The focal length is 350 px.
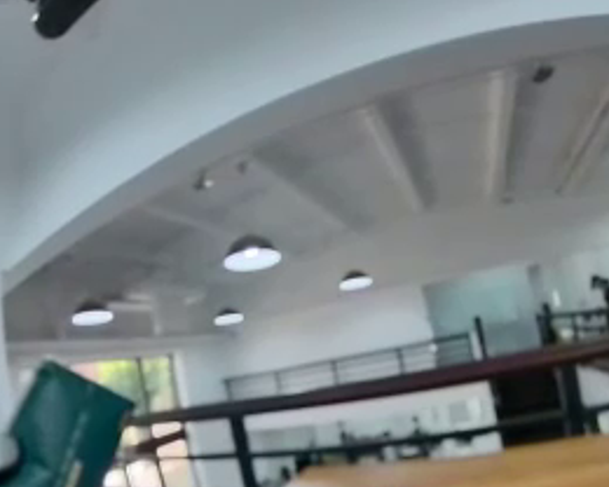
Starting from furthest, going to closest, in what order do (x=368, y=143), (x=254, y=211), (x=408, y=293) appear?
(x=408, y=293)
(x=254, y=211)
(x=368, y=143)

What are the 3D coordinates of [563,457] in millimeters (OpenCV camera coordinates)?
(571, 468, 553)

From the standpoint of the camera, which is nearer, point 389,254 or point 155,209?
point 155,209

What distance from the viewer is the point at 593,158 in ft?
14.427

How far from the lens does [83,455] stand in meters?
0.224

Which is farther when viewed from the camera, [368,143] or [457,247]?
[457,247]

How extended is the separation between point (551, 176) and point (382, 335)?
4553 millimetres

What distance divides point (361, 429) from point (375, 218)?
4494mm

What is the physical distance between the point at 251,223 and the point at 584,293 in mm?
6188

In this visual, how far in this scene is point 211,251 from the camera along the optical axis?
7.195m

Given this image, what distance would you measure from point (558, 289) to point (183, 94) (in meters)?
6.501

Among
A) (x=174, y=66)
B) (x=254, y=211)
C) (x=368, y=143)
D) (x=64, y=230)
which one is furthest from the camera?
(x=254, y=211)

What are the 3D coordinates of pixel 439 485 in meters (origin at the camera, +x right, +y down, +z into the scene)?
(0.281, 0.530, 0.614)

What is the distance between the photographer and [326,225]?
22.660 feet

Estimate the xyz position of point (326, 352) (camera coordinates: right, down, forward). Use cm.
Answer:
(44.0, 235.2, 743.4)

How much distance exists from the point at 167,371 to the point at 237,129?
735.7cm

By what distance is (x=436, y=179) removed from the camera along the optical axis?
18.788ft

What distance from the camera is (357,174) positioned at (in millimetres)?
5370

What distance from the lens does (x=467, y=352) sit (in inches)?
247.98

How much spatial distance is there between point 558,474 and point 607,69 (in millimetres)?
4345

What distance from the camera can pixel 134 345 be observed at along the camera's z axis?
646.8 cm

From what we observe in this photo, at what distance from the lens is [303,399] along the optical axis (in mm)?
1185

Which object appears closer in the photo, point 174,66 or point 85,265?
point 174,66
